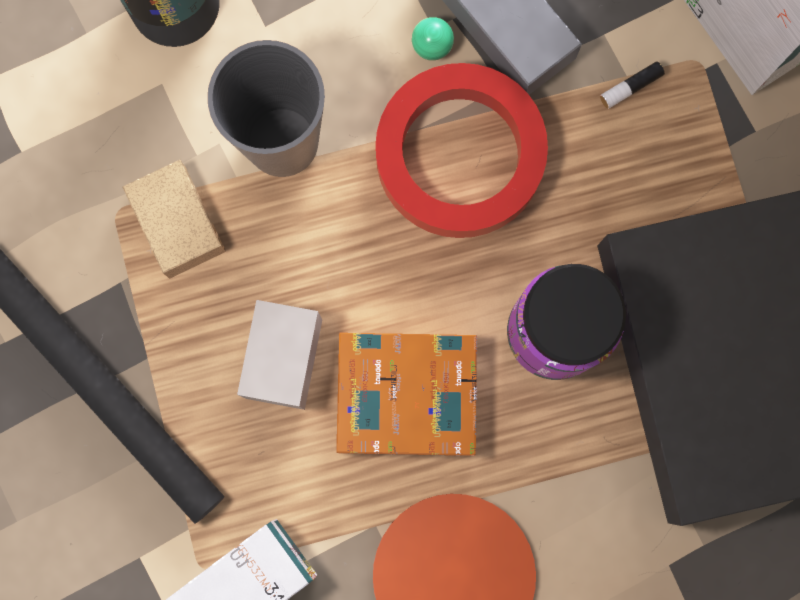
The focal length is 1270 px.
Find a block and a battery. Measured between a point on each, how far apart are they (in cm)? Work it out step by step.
Block: at (280, 354), depth ≈ 77.1 cm
Battery: at (632, 84), depth ≈ 82.8 cm
Difference in the image plane ≈ 28.3 cm
Depth difference = 82.8 - 77.1 = 5.7 cm
Distance = √(difference in the image plane² + depth difference²) = √(28.3² + 5.7²) = 28.9 cm
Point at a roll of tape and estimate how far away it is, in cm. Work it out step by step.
Pixel: (479, 91)
Edges: (423, 228), (497, 71)
Size in pixels = √((497 - 423)² + (228 - 71)²) = 174 px
Real size ≈ 11.3 cm
Distance from the camera = focal length × real size / size in pixels = 1270 × 11.3 / 174 = 82.5 cm
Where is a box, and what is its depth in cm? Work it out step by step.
Pixel: (407, 394)
Edges: (338, 392), (475, 395)
Size in pixels = √((475 - 338)² + (395 - 392)²) = 137 px
Real size ≈ 8.5 cm
Distance from the camera = focal length × real size / size in pixels = 1270 × 8.5 / 137 = 78.8 cm
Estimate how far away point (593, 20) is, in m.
0.85
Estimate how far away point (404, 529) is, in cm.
79.7
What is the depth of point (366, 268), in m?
0.82
